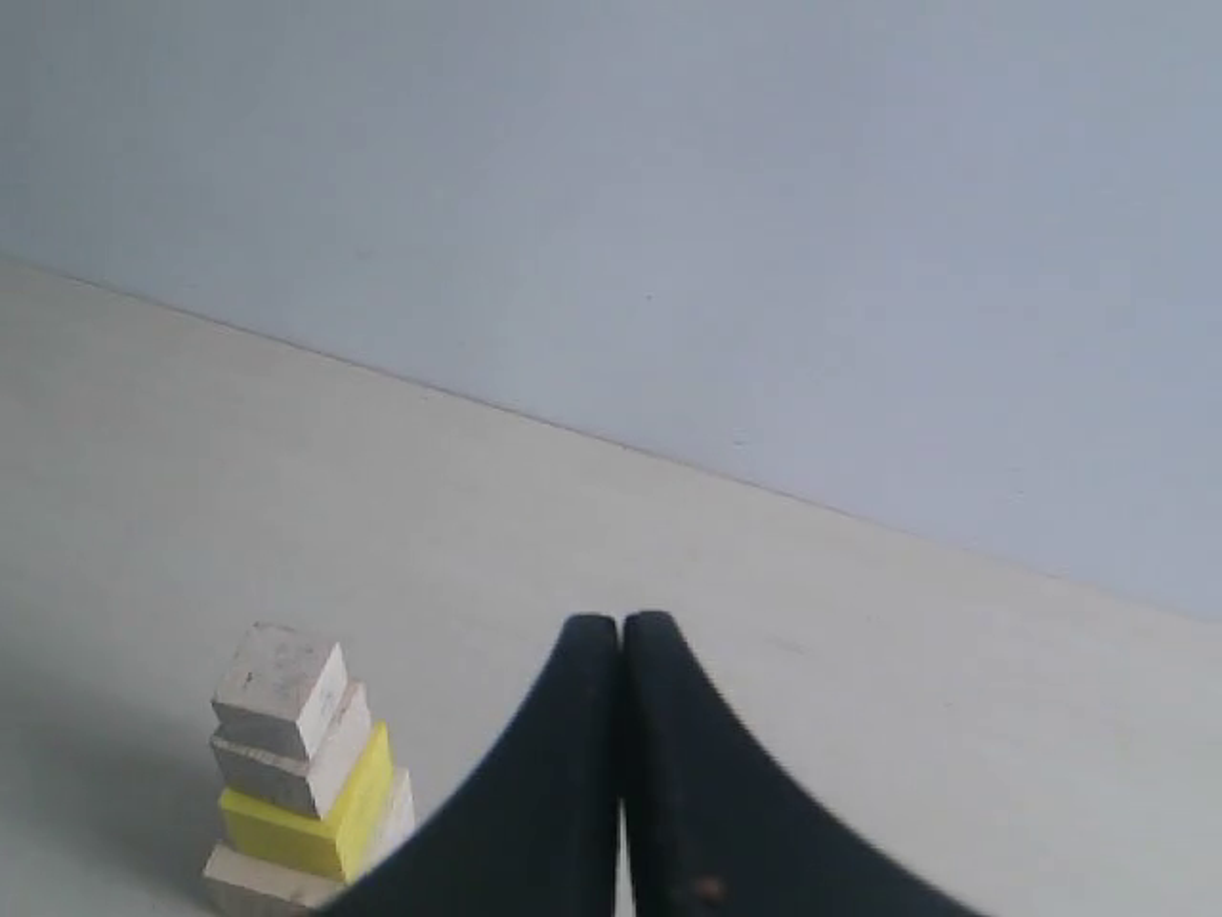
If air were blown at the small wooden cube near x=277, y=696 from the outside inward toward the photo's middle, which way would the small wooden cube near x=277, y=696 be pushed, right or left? Right.
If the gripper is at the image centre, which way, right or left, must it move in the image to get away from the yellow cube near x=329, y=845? Right.
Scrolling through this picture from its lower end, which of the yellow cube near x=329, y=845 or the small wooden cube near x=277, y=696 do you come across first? The yellow cube.
